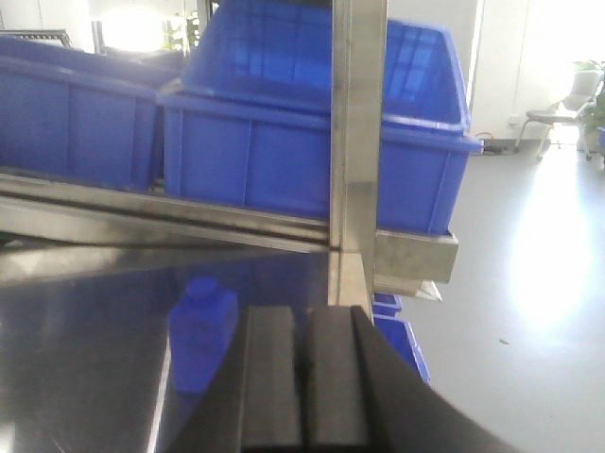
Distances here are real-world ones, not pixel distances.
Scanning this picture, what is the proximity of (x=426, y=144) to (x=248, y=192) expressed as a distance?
10.64 inches

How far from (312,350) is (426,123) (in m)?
0.615

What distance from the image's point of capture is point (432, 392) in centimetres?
8.1

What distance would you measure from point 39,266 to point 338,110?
1.415ft

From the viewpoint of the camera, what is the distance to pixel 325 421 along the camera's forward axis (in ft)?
0.264

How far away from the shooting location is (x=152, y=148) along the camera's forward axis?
75.3 cm

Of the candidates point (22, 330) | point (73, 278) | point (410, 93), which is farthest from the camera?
point (410, 93)

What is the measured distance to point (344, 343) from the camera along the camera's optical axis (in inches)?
3.97

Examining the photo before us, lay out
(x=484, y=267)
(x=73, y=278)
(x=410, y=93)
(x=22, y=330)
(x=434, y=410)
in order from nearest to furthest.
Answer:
(x=434, y=410)
(x=22, y=330)
(x=73, y=278)
(x=410, y=93)
(x=484, y=267)

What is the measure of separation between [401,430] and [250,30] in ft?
2.929

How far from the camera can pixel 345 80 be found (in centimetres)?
57.6

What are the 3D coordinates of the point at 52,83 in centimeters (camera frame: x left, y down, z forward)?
(37.7, -19.2, 70.2)

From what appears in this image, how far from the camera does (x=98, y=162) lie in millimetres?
748

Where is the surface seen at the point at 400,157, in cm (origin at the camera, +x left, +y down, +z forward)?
(-13.9, -7.8, 67.5)

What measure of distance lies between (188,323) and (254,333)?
0.908 feet

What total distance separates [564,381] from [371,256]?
4.240 feet

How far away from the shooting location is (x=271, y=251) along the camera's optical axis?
65.7 cm

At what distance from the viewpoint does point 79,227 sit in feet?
2.173

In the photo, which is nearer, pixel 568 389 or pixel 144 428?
pixel 144 428

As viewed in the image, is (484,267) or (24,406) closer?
(24,406)

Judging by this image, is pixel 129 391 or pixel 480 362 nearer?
pixel 129 391

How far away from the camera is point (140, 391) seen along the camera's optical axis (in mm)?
380

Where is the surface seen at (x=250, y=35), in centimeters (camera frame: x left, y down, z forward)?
(10.1, -33.0, 87.5)
